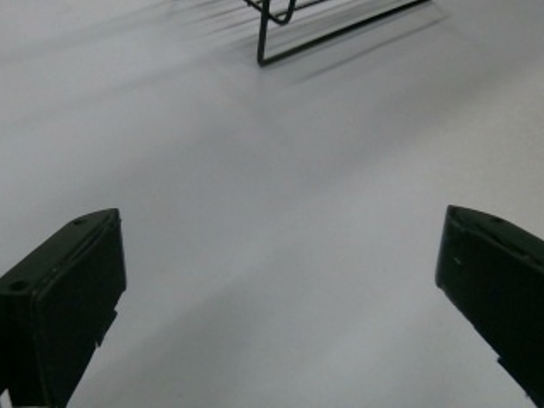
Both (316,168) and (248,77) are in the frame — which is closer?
(316,168)

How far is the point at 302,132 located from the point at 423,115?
0.264ft

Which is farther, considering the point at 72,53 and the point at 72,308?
the point at 72,53

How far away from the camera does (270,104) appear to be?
22.1cm

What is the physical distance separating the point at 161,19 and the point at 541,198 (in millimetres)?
263

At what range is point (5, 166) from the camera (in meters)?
0.170

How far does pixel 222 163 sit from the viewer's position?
0.623ft

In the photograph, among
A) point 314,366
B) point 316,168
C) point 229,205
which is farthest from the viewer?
point 316,168

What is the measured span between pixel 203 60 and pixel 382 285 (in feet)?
0.576

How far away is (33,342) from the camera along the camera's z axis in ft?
0.191

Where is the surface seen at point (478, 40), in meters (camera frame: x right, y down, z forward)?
(0.159, -0.127, 0.298)

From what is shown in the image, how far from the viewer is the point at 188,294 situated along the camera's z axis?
147mm

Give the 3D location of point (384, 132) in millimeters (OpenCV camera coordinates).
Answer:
(65, -41, 220)

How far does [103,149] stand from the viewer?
0.604 feet

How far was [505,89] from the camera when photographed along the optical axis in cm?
26.2

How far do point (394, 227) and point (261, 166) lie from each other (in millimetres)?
71

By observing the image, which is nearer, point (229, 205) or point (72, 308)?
point (72, 308)

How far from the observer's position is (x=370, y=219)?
0.181m

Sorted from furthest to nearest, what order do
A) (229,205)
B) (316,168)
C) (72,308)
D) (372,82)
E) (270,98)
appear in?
(372,82), (270,98), (316,168), (229,205), (72,308)

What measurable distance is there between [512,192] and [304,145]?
4.42 inches

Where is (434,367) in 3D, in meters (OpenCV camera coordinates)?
(0.061, 0.062, 0.145)

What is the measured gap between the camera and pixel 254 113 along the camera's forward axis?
21.5cm

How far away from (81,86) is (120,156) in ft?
0.207
